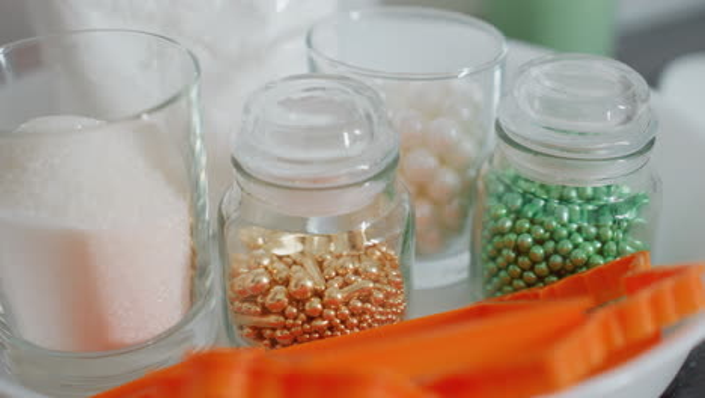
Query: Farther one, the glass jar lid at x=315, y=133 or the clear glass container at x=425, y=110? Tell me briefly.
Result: The farther one is the clear glass container.
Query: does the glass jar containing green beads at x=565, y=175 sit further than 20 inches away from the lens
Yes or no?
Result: No.
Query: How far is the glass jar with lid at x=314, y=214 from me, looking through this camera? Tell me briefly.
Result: About 14.0 inches from the camera.
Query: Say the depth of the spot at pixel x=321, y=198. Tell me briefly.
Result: The spot at pixel x=321, y=198 sits about 13.9 inches away.
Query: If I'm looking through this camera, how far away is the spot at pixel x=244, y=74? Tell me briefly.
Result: I'd say 16.0 inches.
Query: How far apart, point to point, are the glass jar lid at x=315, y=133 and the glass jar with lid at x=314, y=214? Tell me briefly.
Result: Somewhere around 0.9 inches.
